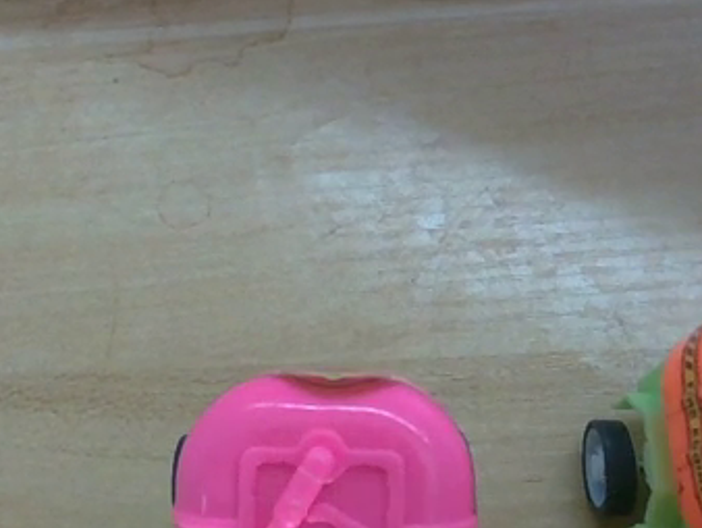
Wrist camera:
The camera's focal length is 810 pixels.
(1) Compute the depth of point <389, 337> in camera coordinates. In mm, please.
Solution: 127 mm
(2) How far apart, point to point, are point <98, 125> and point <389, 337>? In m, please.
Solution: 0.068 m
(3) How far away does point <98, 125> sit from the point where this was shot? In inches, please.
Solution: 5.8 in
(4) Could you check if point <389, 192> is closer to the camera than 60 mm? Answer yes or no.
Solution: No
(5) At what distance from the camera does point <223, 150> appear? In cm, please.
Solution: 14.5 cm
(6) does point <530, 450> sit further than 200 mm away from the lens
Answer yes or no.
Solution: No
